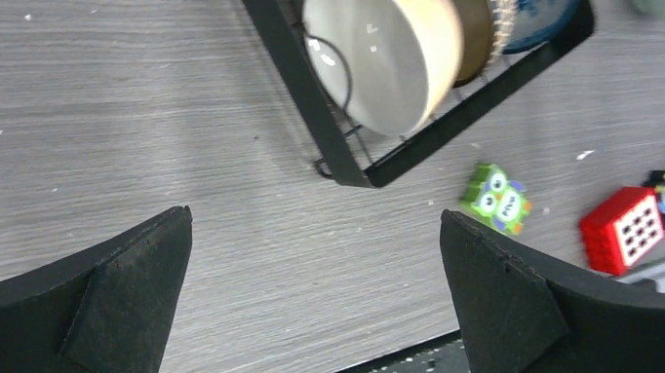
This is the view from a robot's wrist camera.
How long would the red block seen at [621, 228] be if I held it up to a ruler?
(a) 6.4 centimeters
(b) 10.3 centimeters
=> (b) 10.3 centimeters
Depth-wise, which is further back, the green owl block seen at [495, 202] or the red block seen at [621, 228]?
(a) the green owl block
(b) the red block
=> (b) the red block
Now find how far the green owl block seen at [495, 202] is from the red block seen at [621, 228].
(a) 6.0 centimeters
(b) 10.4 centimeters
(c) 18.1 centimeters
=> (c) 18.1 centimeters
